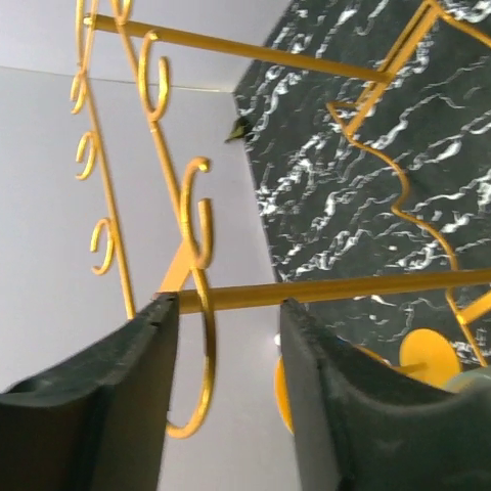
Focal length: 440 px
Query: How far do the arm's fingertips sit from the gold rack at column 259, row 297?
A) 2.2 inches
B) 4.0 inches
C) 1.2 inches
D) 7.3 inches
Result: A)
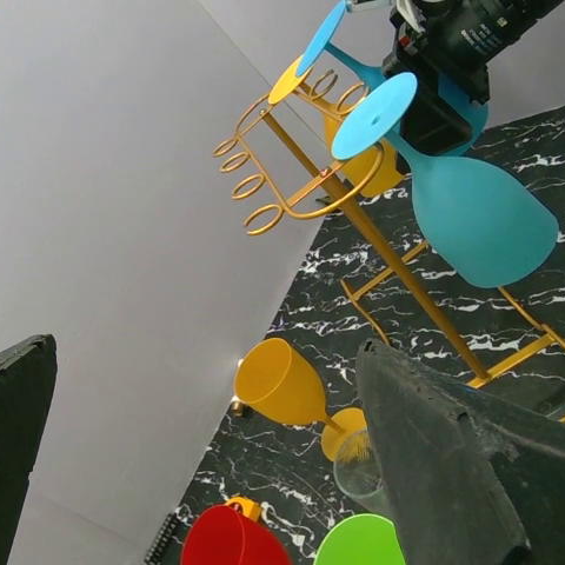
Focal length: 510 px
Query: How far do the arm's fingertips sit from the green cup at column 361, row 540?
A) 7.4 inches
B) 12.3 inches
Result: B)
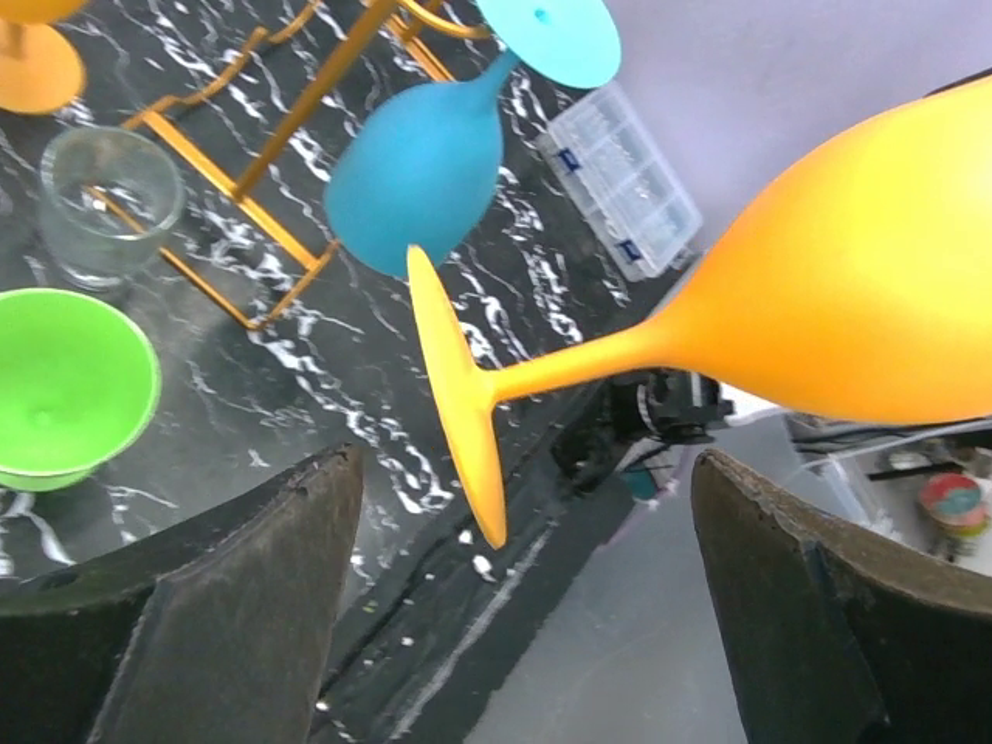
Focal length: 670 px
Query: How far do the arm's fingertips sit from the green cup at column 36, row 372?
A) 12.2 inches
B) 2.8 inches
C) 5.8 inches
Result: A)
